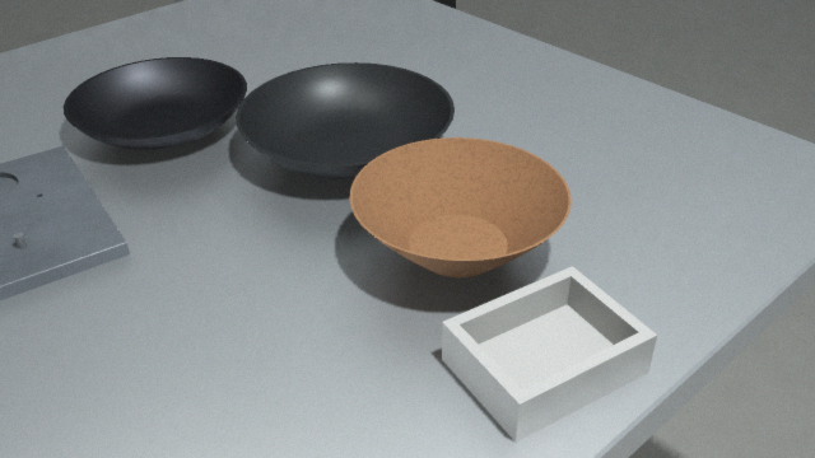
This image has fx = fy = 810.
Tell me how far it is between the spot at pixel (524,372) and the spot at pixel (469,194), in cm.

15.8

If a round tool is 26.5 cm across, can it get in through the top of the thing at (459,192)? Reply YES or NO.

NO

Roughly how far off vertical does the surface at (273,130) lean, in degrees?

54

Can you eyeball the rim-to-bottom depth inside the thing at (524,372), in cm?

2.2

